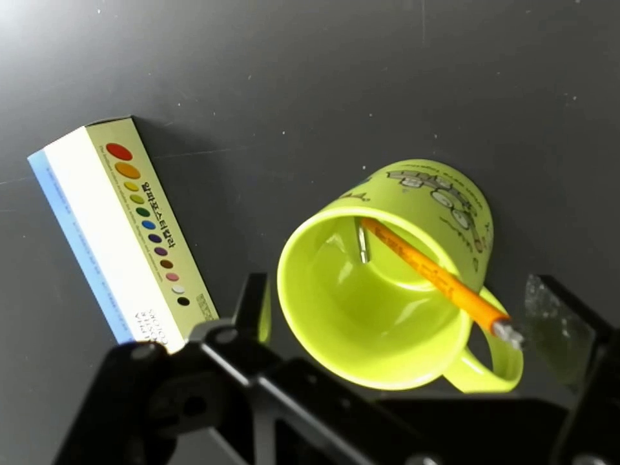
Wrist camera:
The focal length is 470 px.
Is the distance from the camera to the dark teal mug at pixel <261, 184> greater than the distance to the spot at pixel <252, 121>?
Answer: This photo doesn't show any dark teal mug.
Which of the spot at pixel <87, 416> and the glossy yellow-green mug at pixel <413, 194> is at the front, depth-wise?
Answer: the spot at pixel <87, 416>
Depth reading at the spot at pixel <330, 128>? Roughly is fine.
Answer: 29 centimetres
